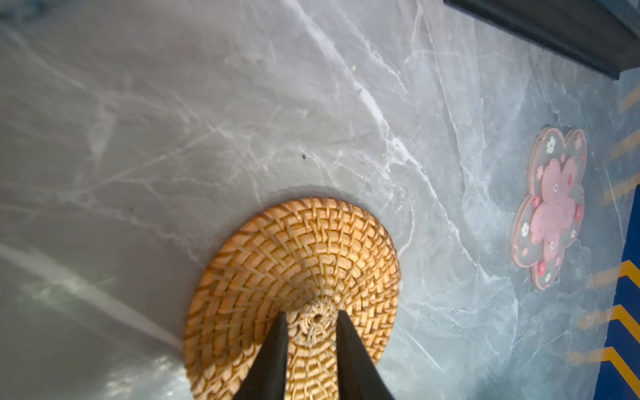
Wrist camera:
Which is farther away in this picture, point (x=145, y=275) or point (x=422, y=197)?
point (x=422, y=197)

How far does the tan woven rattan round coaster at pixel (x=297, y=263) sit from point (x=422, y=197)?
3.5 inches

What depth would a depth sensor at the camera report for the tan woven rattan round coaster at pixel (x=297, y=263)?
3.8 inches

Point (x=381, y=67) — depth?
4.4 inches

Is it point (x=198, y=151) or point (x=397, y=164) that's closer to the camera?
point (x=198, y=151)

Estimate how far from the lens point (x=88, y=31) is.
2.5 inches

